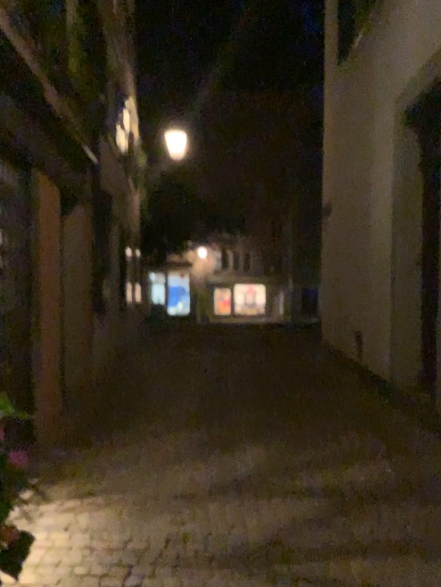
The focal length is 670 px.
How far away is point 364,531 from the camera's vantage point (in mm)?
3313

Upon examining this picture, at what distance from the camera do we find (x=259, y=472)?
4244mm

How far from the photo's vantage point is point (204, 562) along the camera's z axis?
9.87 ft

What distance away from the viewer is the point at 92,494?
383 centimetres

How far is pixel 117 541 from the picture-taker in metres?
3.22

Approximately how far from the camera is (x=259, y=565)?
2978 millimetres

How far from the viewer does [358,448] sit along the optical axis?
15.4ft

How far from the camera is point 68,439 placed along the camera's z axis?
16.4 feet

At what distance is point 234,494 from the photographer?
3868 millimetres
